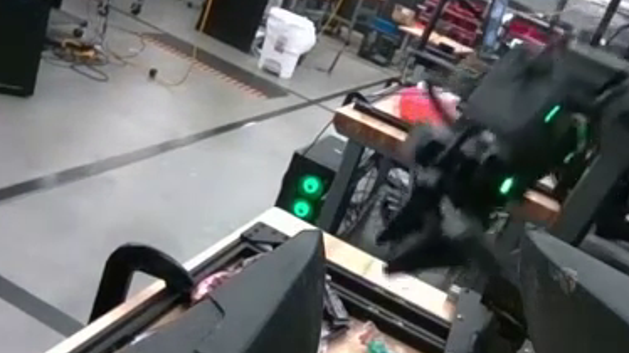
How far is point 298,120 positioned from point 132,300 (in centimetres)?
405.1

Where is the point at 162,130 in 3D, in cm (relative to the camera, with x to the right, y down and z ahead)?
(-92.6, -28.8, 348.8)

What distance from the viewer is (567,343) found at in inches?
3.16

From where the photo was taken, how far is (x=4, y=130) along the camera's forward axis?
282.4cm

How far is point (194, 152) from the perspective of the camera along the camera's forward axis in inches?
131.71

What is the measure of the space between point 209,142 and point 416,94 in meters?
1.705

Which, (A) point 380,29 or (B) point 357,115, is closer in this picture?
(B) point 357,115

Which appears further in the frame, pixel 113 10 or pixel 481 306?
pixel 113 10

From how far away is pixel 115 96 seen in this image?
3.707 meters

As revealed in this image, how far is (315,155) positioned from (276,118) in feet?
7.066

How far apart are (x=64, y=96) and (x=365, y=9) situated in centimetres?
345.2

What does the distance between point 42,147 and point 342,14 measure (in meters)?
3.922

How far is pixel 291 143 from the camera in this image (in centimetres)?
405.7

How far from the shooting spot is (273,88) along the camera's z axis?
5233 millimetres

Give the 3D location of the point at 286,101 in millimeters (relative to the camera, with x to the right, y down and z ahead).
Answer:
(-237, -681, 5001)

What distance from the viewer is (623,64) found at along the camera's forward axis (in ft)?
1.480

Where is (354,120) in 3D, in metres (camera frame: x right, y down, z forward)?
(0.133, -0.184, 1.770)

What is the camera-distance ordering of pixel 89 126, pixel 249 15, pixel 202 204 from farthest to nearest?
1. pixel 249 15
2. pixel 89 126
3. pixel 202 204

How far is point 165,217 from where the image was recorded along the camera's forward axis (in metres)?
2.568

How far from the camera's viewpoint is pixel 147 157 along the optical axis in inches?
121.03

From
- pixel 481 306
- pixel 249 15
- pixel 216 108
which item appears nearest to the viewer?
pixel 481 306

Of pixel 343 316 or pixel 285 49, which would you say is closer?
pixel 343 316

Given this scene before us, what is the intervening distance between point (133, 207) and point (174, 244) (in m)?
0.314
